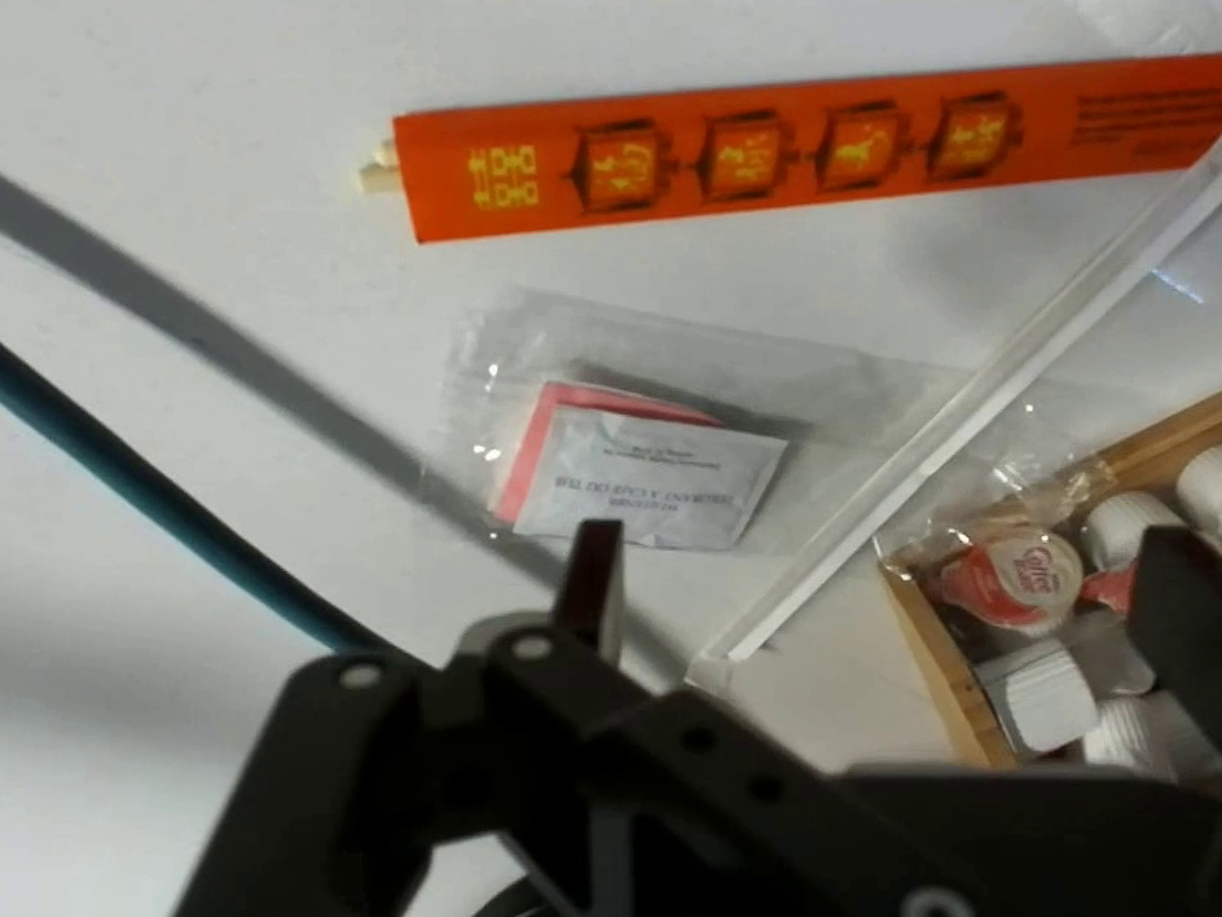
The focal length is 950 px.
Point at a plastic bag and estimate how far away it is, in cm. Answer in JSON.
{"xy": [699, 433], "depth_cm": 24.7}
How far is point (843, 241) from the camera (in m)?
0.232
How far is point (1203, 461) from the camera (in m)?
0.295
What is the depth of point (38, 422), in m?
0.181
